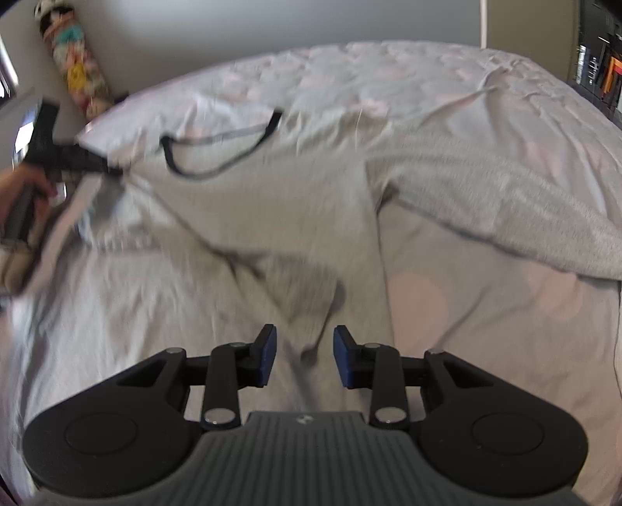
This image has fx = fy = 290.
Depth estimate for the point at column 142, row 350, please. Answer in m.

~0.215 metres

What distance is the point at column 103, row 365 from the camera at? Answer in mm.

~210 millimetres

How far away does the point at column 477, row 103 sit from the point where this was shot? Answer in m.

~0.342 metres

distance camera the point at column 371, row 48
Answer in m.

~0.641 metres

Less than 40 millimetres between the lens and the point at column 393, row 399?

No

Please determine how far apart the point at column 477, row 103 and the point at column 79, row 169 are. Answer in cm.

~60.1 centimetres

